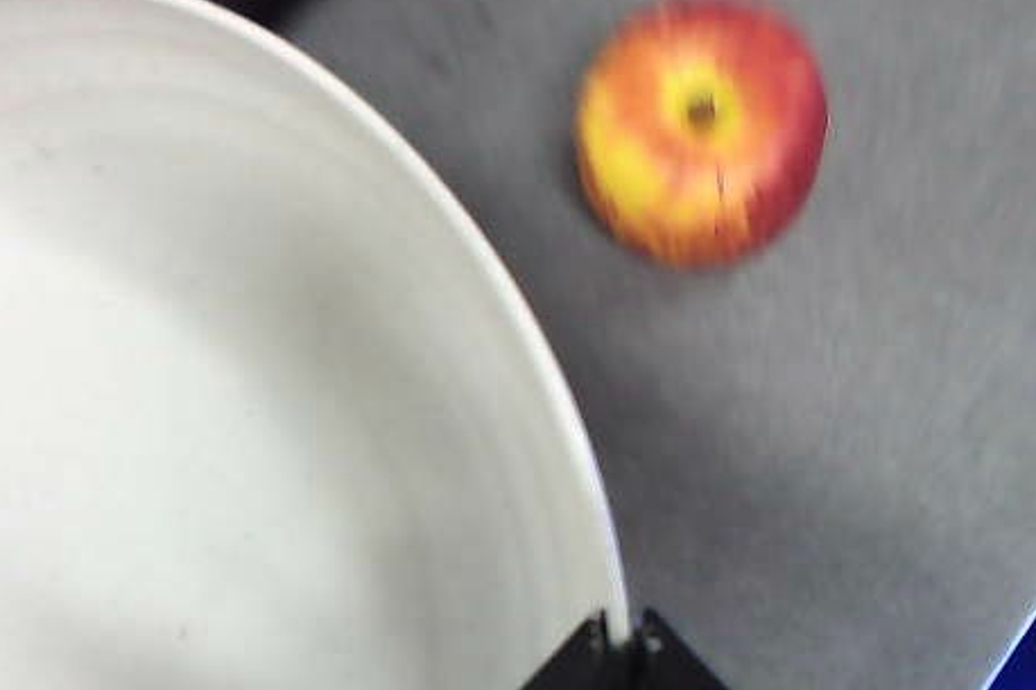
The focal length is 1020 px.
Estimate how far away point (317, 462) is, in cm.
17.6
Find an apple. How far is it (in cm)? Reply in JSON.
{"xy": [704, 102], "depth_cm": 28.9}
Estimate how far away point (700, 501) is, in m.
0.318
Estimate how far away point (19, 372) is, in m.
0.182
